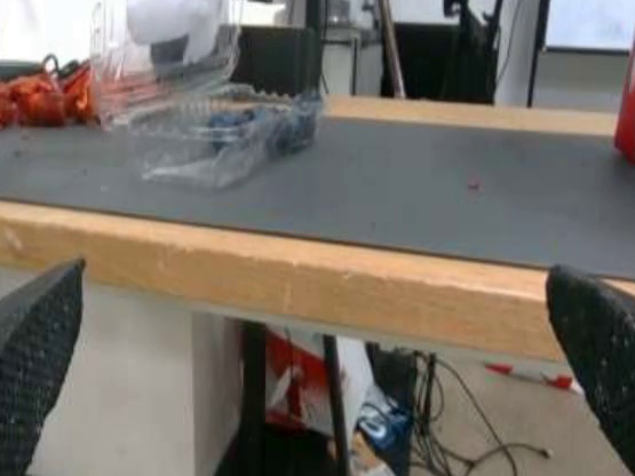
distance camera the point at (442, 447)
153 cm or so.
distance camera the point at (603, 252)
29 cm or so.
distance camera the point at (577, 7)
245 cm or so.
distance camera the point at (317, 365)
128 cm or so.
distance camera the point at (434, 453)
151 cm or so.
distance camera the point at (64, 206)
31 cm or so.
